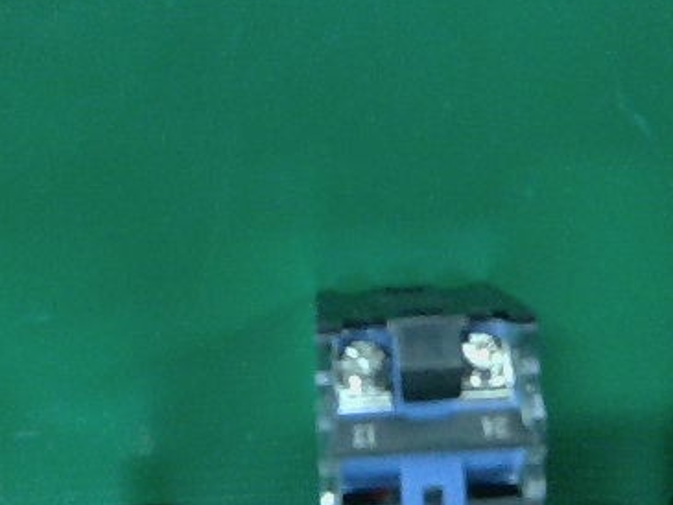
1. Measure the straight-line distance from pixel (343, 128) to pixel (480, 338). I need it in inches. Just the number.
1.5
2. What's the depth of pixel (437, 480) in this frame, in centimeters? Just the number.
12.0
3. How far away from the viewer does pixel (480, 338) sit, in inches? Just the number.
4.9
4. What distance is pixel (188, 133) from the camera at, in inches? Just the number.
5.2
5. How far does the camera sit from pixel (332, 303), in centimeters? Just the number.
13.4
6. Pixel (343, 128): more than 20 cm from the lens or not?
No.
